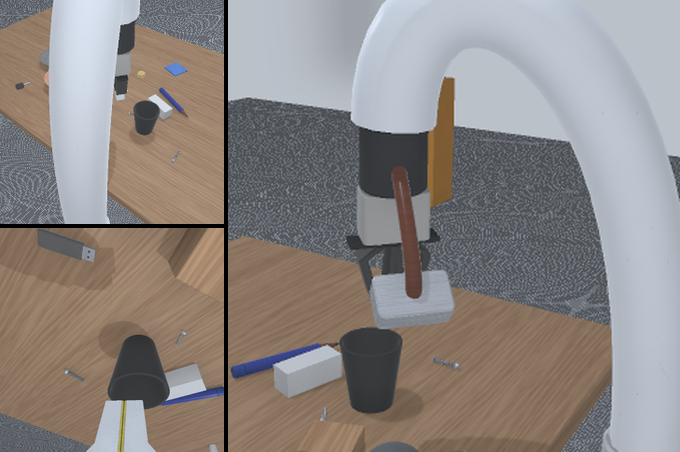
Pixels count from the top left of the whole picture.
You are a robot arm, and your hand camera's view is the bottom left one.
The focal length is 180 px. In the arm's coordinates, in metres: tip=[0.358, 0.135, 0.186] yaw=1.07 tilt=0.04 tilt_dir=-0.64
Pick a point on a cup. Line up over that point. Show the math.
Cup: at (140, 362)
Going straight down, the gripper lands at: (132, 301)
Offset right in the picture ≈ 0.008 m
Offset up in the picture ≈ -0.042 m
Picture right, in the arm's axes = (cos(yaw), sin(yaw)) = (cos(1.07), sin(1.07)) = (0.480, 0.877)
Picture up, in the arm's axes = (-sin(yaw), cos(yaw)) = (-0.877, 0.480)
Move = offset right × picture right + offset up × picture up = 0.008 × (0.480, 0.877) + (-0.042) × (-0.877, 0.480) = (0.041, -0.013) m
Goal = tip + move = (0.358, 0.135) + (0.041, -0.013) = (0.399, 0.122) m
Length of the move = √(0.041² + (-0.013)²) = 0.043 m
Already lined up (within 0.02 m)? 0.043 ≥ 0.02, so no
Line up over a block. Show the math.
Block: at (215, 259)
Going straight down, the gripper lands at: (132, 301)
Offset right in the picture ≈ 0.067 m
Offset up in the picture ≈ 0.058 m
Picture right, in the arm's axes = (cos(yaw), sin(yaw)) = (cos(1.07), sin(1.07)) = (0.480, 0.877)
Picture up, in the arm's axes = (-sin(yaw), cos(yaw)) = (-0.877, 0.480)
Move = offset right × picture right + offset up × picture up = 0.067 × (0.480, 0.877) + 0.058 × (-0.877, 0.480) = (-0.019, 0.087) m
Goal = tip + move = (0.358, 0.135) + (-0.019, 0.087) = (0.339, 0.222) m
Length of the move = √((-0.019)² + 0.087²) = 0.089 m
Already lined up (within 0.02 m)? 0.089 ≥ 0.02, so no
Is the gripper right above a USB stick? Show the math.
USB stick: at (65, 245)
Going straight down, the gripper lands at: (132, 301)
Offset right in the picture ≈ -0.061 m
Offset up in the picture ≈ 0.063 m
Picture right, in the arm's axes = (cos(yaw), sin(yaw)) = (cos(1.07), sin(1.07)) = (0.480, 0.877)
Picture up, in the arm's axes = (-sin(yaw), cos(yaw)) = (-0.877, 0.480)
Move = offset right × picture right + offset up × picture up = -0.061 × (0.480, 0.877) + 0.063 × (-0.877, 0.480) = (-0.085, -0.023) m
Goal = tip + move = (0.358, 0.135) + (-0.085, -0.023) = (0.273, 0.112) m
Length of the move = √((-0.085)² + (-0.023)²) = 0.088 m
Lined up (within 0.02 m)? 0.088 ≥ 0.02, so no
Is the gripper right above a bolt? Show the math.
Bolt: at (181, 337)
Going straight down, the gripper lands at: (132, 301)
Offset right in the picture ≈ 0.064 m
Offset up in the picture ≈ -0.052 m
Picture right, in the arm's axes = (cos(yaw), sin(yaw)) = (cos(1.07), sin(1.07)) = (0.480, 0.877)
Picture up, in the arm's axes = (-sin(yaw), cos(yaw)) = (-0.877, 0.480)
Move = offset right × picture right + offset up × picture up = 0.064 × (0.480, 0.877) + (-0.052) × (-0.877, 0.480) = (0.076, 0.031) m
Goal = tip + move = (0.358, 0.135) + (0.076, 0.031) = (0.434, 0.166) m
Length of the move = √(0.076² + 0.031²) = 0.082 m
Lined up (within 0.02 m)? 0.082 ≥ 0.02, so no
